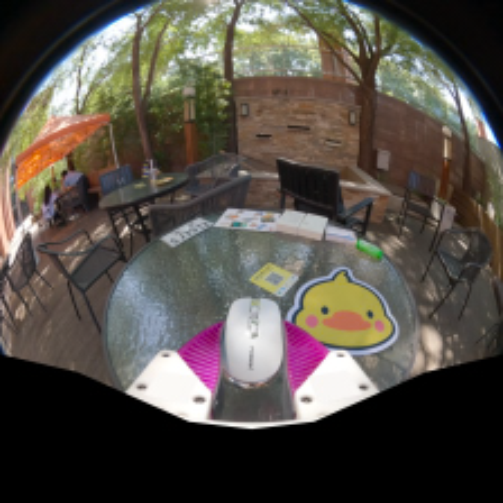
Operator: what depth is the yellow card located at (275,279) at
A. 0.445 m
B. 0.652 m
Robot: A. 0.445 m
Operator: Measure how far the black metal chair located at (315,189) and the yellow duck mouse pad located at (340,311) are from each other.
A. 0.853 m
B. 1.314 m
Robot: A. 0.853 m
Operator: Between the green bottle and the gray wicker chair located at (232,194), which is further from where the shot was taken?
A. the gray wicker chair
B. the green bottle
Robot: A. the gray wicker chair
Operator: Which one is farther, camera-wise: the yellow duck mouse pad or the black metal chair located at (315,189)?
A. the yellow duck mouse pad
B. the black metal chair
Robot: B. the black metal chair
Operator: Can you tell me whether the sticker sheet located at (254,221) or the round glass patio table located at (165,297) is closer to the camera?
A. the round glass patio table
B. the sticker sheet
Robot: A. the round glass patio table
